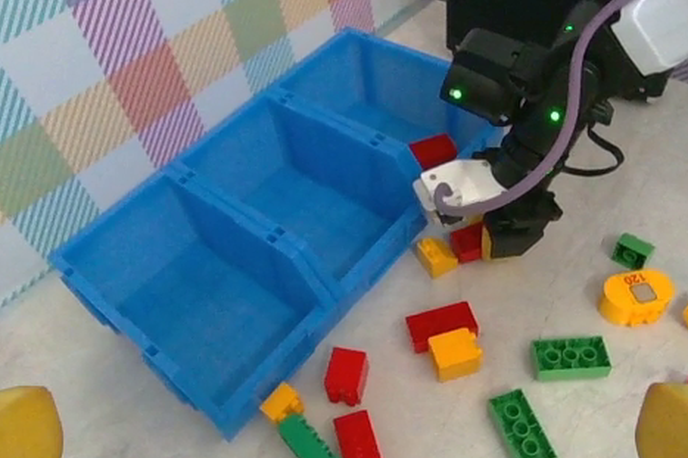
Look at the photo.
(1) What's the remaining forward stroke to the green brick at column 529, row 448?
Solution: 27.0 cm more.
(2) I need the approach-axis distance from the fingertips to the red lego at column 345, row 377.
Solution: It's 32.9 cm.
(3) If the gripper were to line up with the green brick at column 529, row 448, would it shift left or right?
Solution: I'm going with right.
(4) Find how much the green brick at column 529, row 448 is above or below the end effector axis, per the wrist camera.
Solution: Just 32.3 cm down.
